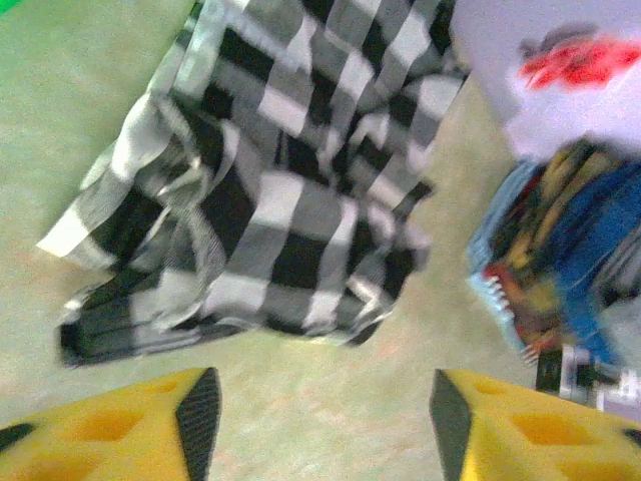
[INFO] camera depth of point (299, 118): 291 mm
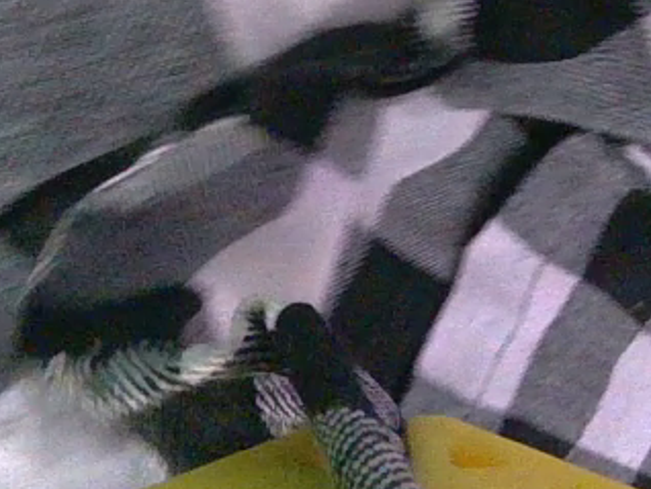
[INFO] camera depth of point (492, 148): 171 mm
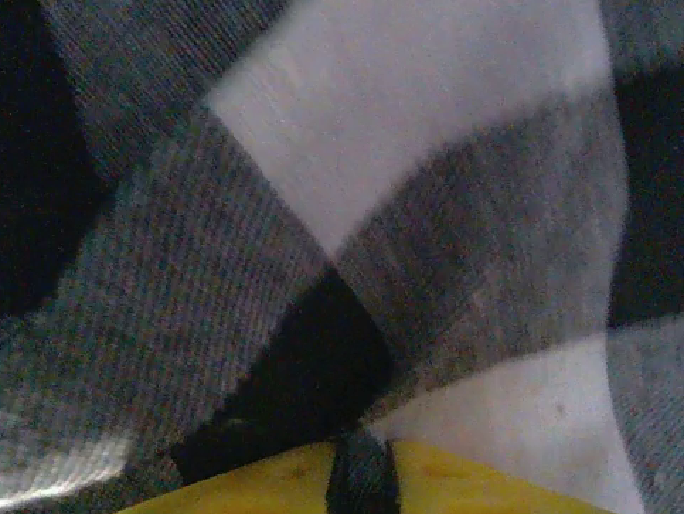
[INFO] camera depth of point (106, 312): 78 mm
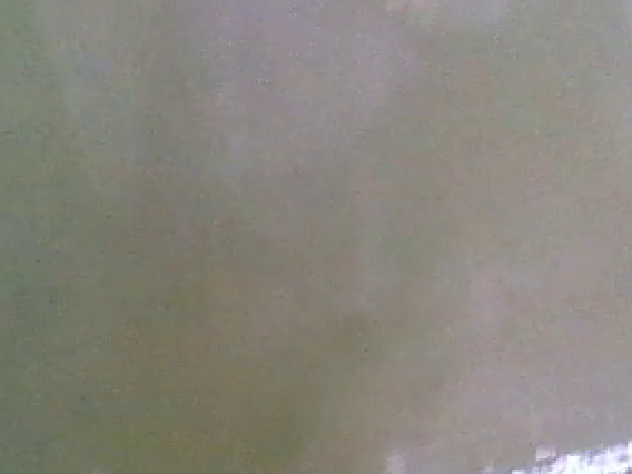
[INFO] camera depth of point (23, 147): 71 mm
